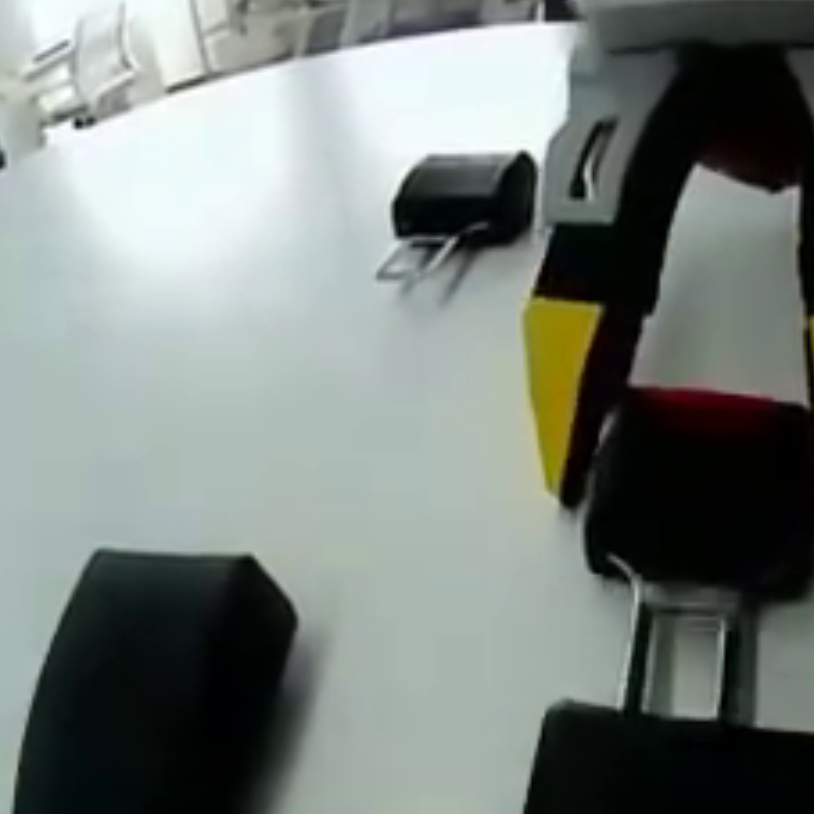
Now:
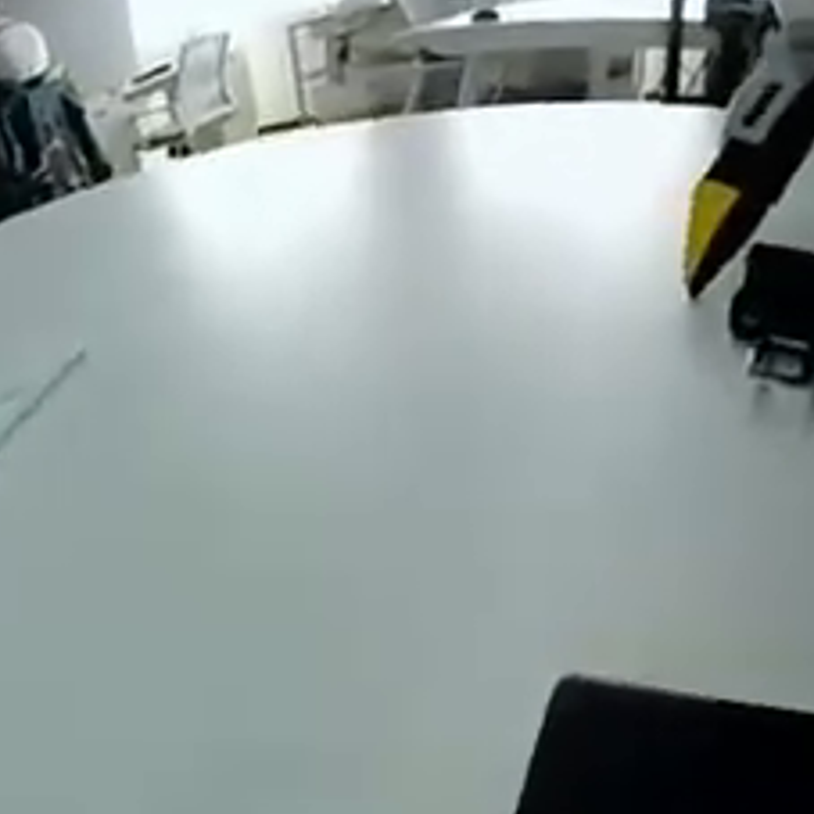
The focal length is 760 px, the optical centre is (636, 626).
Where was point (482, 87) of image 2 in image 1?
[367, 26]
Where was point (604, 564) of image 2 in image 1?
[225, 443]
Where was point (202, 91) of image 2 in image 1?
[102, 61]
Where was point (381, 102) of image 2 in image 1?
[283, 47]
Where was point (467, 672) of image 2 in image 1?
[113, 540]
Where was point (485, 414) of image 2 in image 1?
[183, 338]
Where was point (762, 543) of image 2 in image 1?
[353, 404]
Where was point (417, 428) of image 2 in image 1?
[133, 360]
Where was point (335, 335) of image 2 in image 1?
[102, 293]
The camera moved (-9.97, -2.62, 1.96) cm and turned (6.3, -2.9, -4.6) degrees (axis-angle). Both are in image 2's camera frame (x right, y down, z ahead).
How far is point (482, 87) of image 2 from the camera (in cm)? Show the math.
In image 1: (367, 26)
Lens distortion: too large to triangulate
Depth by eye ≈ 168.9 cm
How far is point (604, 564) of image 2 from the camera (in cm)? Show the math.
In image 1: (225, 443)
Lens distortion: too large to triangulate
Depth by eye ≈ 18.8 cm
